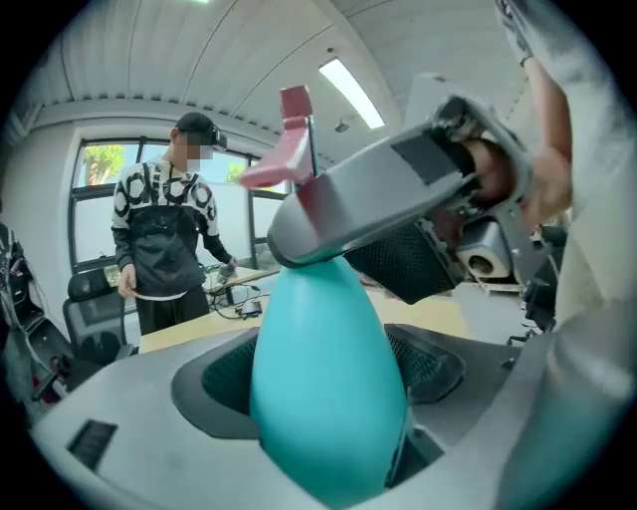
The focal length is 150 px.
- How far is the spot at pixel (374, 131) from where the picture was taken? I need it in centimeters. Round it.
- approximately 218 cm
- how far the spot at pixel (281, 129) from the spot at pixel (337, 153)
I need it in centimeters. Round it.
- approximately 146 cm
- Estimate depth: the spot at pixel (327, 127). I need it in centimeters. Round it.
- approximately 212 cm
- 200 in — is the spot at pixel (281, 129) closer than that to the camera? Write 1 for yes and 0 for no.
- 1
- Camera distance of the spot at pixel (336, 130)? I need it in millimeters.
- approximately 1711 mm
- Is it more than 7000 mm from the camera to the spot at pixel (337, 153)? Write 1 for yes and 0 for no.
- 0
